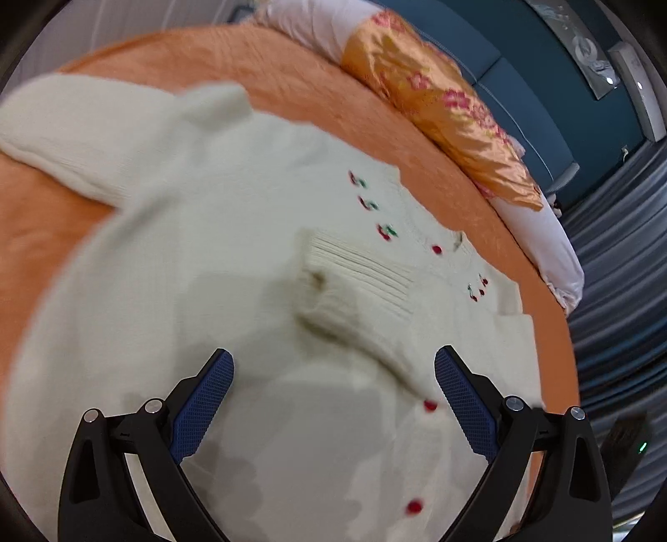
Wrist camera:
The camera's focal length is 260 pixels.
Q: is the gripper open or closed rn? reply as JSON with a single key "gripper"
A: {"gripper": "open"}
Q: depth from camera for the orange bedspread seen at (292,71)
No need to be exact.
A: 357 mm
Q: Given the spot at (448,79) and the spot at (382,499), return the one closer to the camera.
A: The spot at (382,499)
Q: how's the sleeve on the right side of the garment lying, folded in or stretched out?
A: folded in across the front
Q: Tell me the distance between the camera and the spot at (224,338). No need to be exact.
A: 122 mm
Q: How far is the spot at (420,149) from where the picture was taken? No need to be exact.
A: 489 mm
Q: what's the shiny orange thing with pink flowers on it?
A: It's a pillow with a floral orange cover.
